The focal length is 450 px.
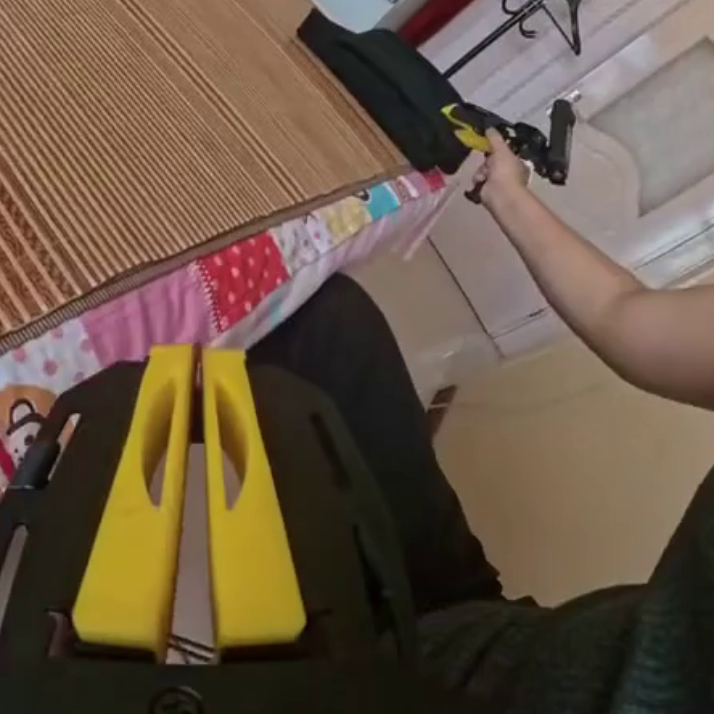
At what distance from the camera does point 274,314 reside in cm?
46.6

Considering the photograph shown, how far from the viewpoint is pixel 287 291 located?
1.555 ft

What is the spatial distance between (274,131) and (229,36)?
219 mm

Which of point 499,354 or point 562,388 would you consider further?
point 499,354

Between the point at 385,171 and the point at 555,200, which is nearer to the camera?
the point at 385,171

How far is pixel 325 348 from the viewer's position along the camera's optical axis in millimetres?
488

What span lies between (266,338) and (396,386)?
0.151m

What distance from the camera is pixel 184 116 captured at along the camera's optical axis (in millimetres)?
428

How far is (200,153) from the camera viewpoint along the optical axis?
420mm

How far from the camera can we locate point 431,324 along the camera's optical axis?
7.786ft

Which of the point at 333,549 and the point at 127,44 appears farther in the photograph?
the point at 127,44

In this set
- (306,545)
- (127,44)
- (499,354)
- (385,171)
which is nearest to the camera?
(306,545)

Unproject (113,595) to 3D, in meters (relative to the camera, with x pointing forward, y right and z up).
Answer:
(0.056, -0.034, -0.037)

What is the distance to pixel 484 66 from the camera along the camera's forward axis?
2027 millimetres

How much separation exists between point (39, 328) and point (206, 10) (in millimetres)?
648

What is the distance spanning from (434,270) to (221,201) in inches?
90.99

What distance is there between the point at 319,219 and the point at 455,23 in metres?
2.095

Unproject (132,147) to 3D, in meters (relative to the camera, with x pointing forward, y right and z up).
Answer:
(0.355, -0.193, 0.198)

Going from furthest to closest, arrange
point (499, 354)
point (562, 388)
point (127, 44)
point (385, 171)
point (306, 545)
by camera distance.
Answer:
point (499, 354) > point (562, 388) > point (385, 171) > point (127, 44) > point (306, 545)

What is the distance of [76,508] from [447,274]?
2.784 m

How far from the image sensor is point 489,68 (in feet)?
6.648

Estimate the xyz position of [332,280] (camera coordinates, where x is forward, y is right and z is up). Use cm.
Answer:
(55.2, -2.8, 9.2)

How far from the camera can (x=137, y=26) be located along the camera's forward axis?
43.9 centimetres
